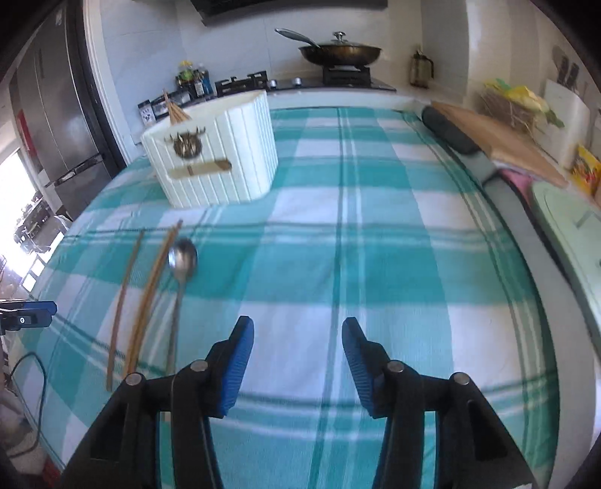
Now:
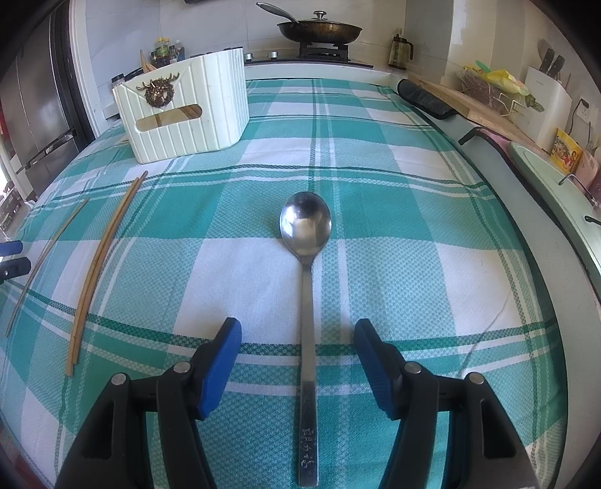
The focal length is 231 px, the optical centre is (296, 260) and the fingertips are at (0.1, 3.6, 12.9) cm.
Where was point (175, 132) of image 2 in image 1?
[207, 184]
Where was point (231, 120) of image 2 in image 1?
[261, 174]
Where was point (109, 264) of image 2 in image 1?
[155, 317]
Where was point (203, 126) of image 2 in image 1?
[234, 180]
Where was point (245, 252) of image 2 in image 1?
[279, 317]
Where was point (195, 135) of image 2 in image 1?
[227, 188]
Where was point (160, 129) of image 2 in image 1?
[192, 179]
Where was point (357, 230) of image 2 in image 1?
[378, 294]
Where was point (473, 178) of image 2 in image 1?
[494, 224]
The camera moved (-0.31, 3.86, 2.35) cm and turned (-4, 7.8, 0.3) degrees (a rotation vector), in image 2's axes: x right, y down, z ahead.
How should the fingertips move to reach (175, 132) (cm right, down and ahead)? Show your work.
Match in image 1: (207, 184)
Lens distortion: too large to triangulate
Depth by eye ≈ 21.7 cm
Right of the camera ≈ -14.5 cm
Down from the camera ≈ -15.3 cm
Offset = (right, down, depth) - fingertips = (-14.5, -15.3, 21.7) - (0.1, 3.6, 12.9) = (-14.6, -18.9, 8.8) cm
Between the fingers? no
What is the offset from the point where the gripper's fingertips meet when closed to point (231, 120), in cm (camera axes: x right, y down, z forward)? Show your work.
Match in image 1: (261, 174)
Lens distortion: too large to triangulate
Depth by eye ≈ 22.9 cm
Right of the camera ≈ -7.6 cm
Down from the camera ≈ -16.4 cm
Offset = (right, down, depth) - fingertips = (-7.6, -16.4, 22.9) - (0.1, 3.6, 12.9) = (-7.7, -20.0, 10.0) cm
Between the fingers? no
